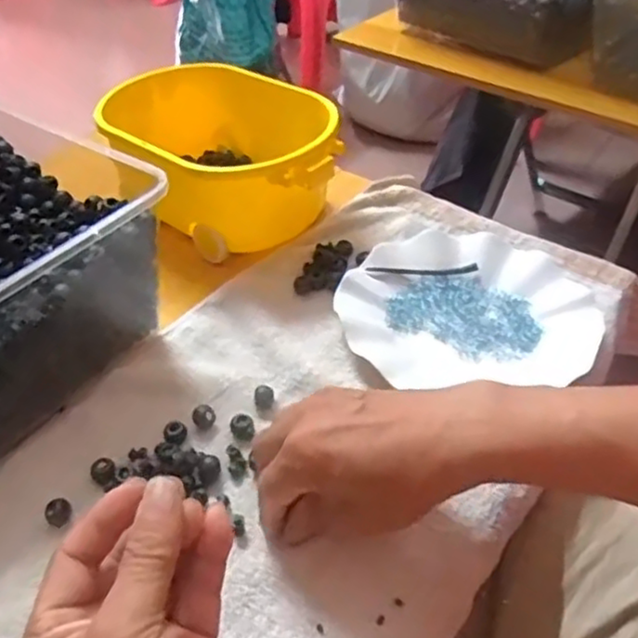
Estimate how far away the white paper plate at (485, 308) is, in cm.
53.8
